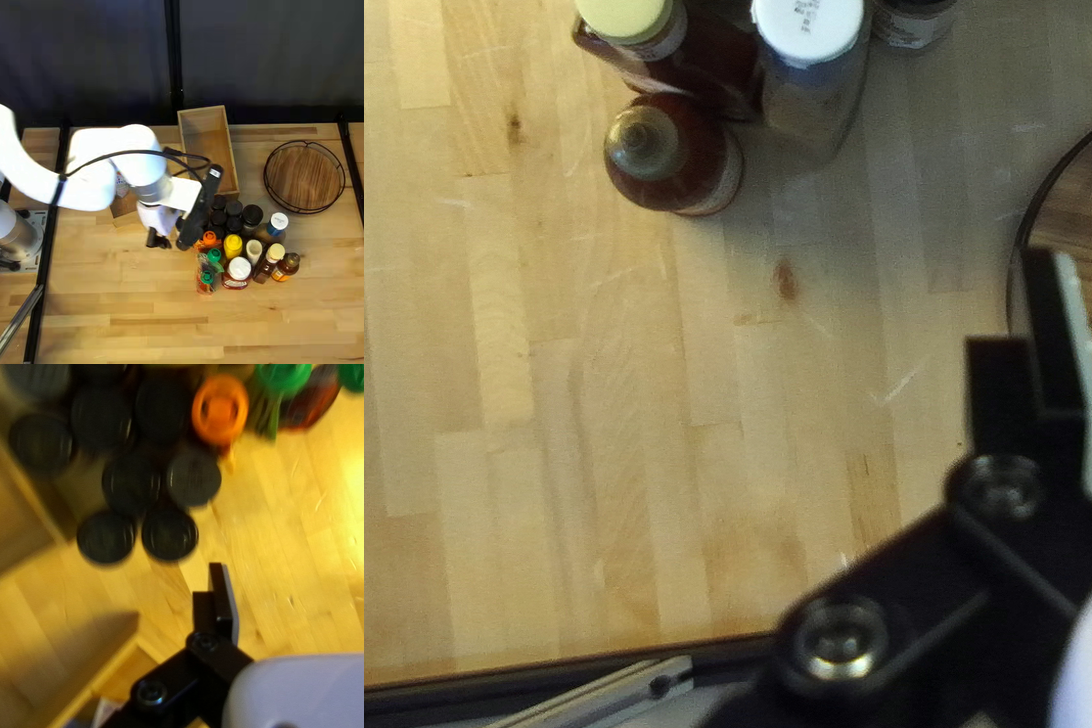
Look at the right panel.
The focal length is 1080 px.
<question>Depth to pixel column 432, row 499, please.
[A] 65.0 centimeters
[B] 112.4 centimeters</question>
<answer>A</answer>
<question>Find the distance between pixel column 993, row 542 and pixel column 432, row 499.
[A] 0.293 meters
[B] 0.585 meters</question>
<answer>B</answer>
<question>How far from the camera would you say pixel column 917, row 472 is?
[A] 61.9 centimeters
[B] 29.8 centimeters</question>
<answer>A</answer>
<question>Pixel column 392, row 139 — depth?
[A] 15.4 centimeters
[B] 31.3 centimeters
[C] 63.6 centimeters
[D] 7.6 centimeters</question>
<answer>C</answer>
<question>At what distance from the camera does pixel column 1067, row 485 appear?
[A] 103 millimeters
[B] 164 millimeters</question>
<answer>A</answer>
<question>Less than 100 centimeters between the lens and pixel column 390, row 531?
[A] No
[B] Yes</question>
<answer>B</answer>
